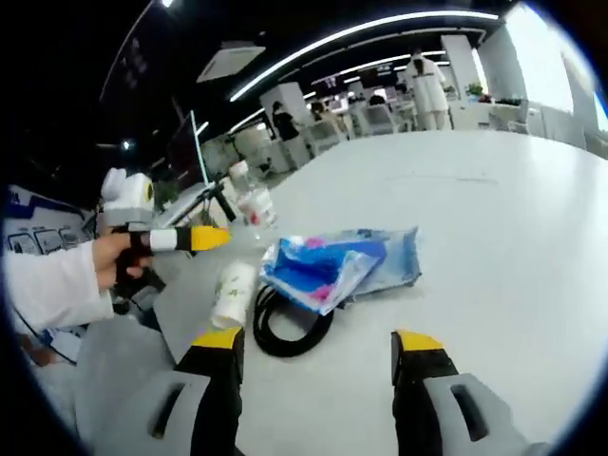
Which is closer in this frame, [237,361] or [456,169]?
[237,361]

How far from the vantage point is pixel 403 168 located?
1.610 ft

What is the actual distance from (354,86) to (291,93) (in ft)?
6.773

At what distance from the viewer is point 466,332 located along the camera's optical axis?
0.139 metres

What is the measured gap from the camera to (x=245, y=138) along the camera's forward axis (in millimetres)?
4304

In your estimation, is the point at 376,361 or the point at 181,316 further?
the point at 181,316

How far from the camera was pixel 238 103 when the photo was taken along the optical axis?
12.820 feet

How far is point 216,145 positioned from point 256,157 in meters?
1.170

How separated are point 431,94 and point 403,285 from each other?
2.608 meters

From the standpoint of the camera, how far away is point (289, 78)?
3857 mm

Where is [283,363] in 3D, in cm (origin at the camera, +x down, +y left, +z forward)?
(14.2, 3.4, 19.3)

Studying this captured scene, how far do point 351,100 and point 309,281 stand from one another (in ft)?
11.802

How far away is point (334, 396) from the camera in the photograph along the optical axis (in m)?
0.145

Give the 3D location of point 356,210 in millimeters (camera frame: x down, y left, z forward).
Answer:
(-55, -88, 399)

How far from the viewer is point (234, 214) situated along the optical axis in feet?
2.442

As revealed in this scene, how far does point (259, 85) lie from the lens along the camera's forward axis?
3.789m

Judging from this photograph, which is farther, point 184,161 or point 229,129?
point 229,129

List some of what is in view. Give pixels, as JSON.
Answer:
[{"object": "black cable coil", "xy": [290, 328]}]
